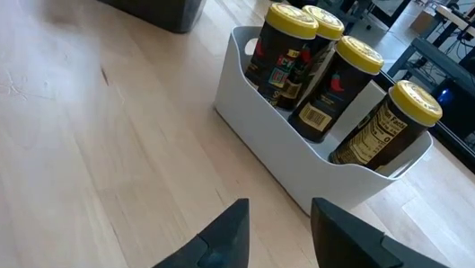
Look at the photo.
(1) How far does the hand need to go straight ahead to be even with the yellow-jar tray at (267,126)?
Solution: Approx. 160 mm.
